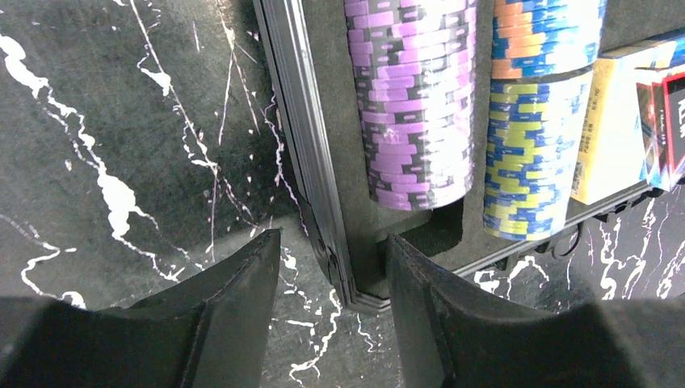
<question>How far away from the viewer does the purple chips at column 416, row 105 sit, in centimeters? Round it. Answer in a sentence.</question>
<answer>In this image, the depth of the purple chips at column 416, row 105 is roughly 10 cm.</answer>
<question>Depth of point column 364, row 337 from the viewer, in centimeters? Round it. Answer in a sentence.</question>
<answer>From the lens, point column 364, row 337 is about 23 cm away.</answer>
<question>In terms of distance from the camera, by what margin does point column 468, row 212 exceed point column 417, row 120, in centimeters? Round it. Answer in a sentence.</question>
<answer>The front-to-back separation from point column 417, row 120 back to point column 468, row 212 is 5 cm.</answer>
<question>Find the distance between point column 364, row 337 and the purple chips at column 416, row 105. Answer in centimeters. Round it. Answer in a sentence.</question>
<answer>The distance of point column 364, row 337 from the purple chips at column 416, row 105 is about 18 cm.</answer>
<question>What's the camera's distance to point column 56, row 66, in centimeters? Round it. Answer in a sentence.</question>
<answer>The depth of point column 56, row 66 is 12 cm.</answer>
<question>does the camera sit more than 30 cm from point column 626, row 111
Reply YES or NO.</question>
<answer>NO</answer>
